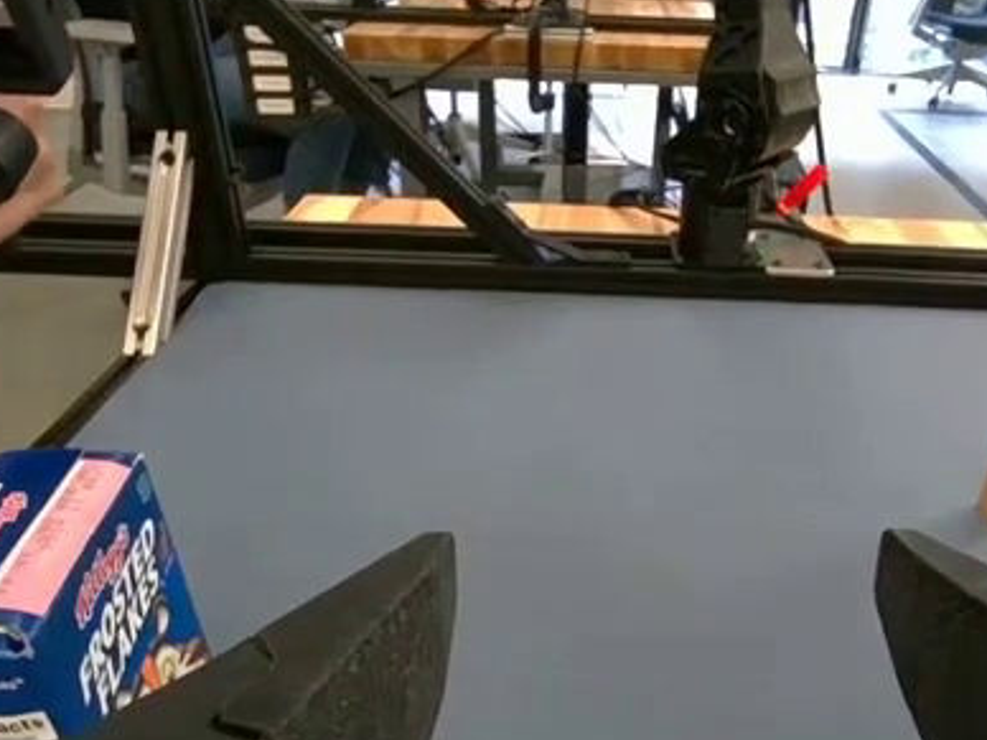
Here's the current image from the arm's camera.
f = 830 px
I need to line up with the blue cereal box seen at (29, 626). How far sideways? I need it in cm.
Should be 13.8 cm to the left.
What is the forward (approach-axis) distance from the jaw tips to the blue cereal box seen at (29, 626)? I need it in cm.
Roughly 5.8 cm.
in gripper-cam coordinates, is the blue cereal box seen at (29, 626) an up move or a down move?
Go down to aim at the blue cereal box seen at (29, 626).
